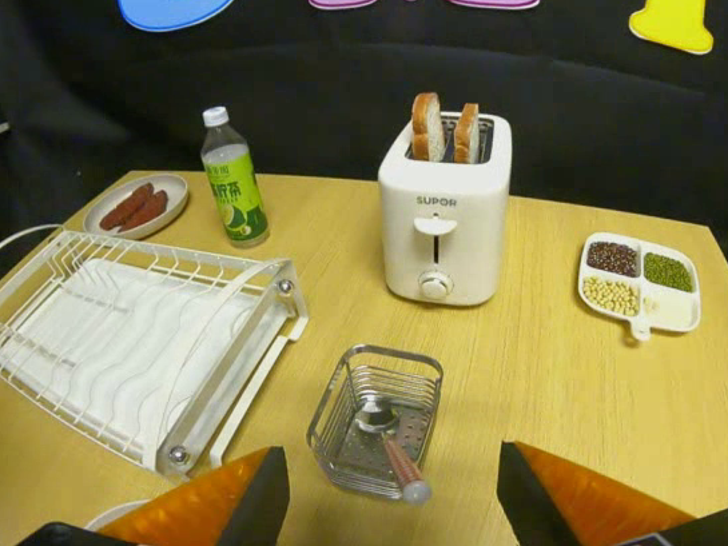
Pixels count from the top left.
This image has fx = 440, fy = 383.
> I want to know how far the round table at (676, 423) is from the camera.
28.8 centimeters.
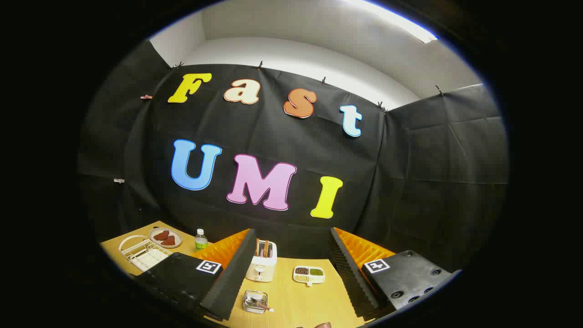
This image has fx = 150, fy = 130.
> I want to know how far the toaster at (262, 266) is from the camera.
40.9 centimeters.
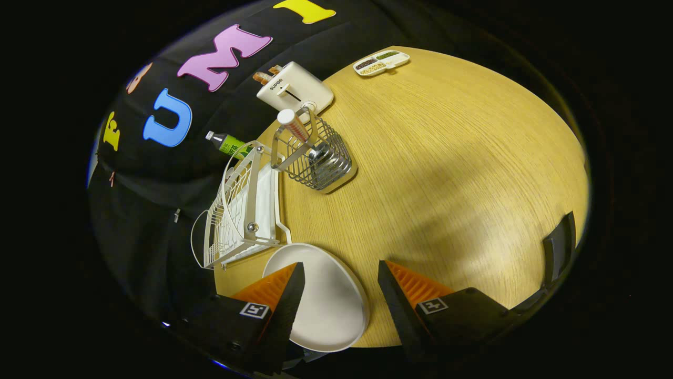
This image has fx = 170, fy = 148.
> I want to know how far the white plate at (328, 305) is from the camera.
17.3 centimeters.
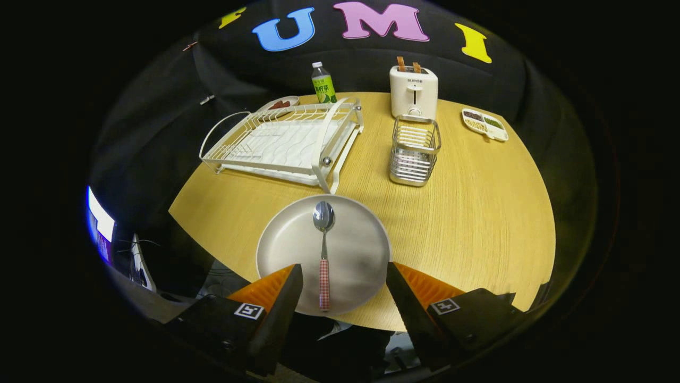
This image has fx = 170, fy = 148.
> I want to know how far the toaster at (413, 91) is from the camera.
30.3 centimeters.
